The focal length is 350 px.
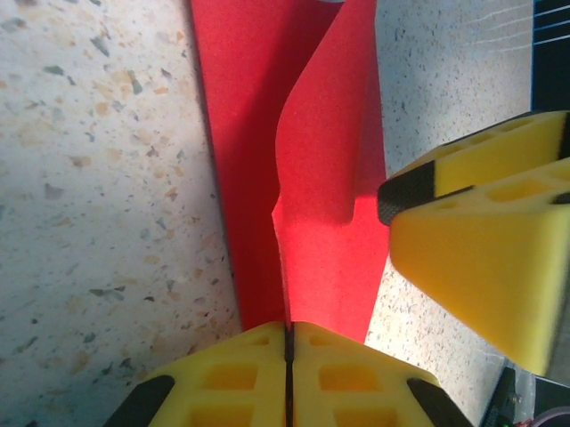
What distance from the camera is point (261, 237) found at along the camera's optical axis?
0.097 meters

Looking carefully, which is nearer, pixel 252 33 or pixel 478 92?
pixel 252 33

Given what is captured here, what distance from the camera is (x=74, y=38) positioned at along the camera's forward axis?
0.064 meters

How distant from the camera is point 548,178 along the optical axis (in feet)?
0.236

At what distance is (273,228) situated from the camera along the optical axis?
0.099 m

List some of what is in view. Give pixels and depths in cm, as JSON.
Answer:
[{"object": "red paper", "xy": [329, 223], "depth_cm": 12.4}]

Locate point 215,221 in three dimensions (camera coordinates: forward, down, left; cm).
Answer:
(8.9, 0.2, 1.8)

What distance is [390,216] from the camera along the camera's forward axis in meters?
0.126

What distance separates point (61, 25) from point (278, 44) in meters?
0.057

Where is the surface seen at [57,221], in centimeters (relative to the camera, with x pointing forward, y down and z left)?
(6.3, 0.2, 4.2)

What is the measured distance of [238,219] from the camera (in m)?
0.092

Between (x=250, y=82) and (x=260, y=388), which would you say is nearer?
(x=260, y=388)

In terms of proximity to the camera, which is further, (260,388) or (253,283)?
(253,283)

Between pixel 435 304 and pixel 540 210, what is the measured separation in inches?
6.73

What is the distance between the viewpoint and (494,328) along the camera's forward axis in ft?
0.232

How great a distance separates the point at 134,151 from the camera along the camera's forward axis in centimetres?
7.3

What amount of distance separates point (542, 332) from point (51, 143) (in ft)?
0.319

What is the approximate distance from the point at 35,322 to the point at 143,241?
24mm
